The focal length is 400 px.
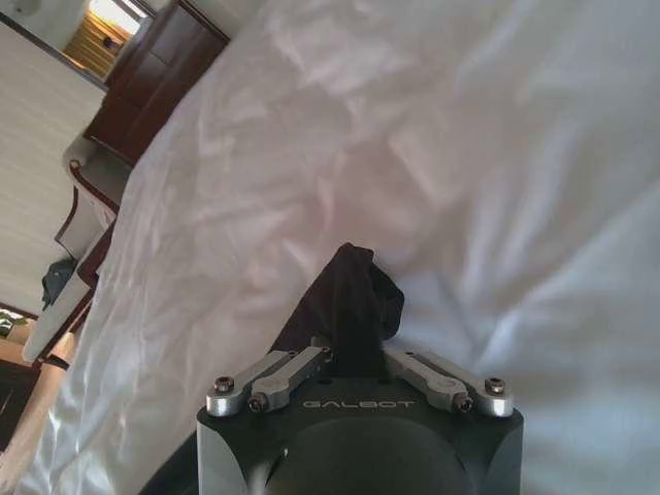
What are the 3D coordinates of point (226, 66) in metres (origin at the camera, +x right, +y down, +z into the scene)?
(-0.273, -0.509, 1.106)

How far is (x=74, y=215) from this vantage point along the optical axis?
3.404 meters

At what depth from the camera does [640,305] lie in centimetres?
16.1

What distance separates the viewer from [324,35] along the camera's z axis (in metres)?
0.586

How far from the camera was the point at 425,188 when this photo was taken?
0.289m

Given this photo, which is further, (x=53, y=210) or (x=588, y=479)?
(x=53, y=210)

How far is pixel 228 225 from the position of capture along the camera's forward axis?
0.527 m

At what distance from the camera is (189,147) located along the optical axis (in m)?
0.935

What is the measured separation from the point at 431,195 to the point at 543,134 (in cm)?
7.7

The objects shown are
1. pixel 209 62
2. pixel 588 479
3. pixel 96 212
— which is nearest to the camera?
pixel 588 479

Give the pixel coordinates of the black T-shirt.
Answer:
(353, 292)

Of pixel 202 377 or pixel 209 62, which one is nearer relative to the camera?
pixel 202 377

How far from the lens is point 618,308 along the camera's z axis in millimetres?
166

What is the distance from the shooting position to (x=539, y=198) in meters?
0.214

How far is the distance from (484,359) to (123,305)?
0.635 m

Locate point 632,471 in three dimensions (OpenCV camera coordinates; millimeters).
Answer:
(108, 78, 142)

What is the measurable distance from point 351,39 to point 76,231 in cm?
368.7

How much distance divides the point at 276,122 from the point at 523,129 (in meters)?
0.405
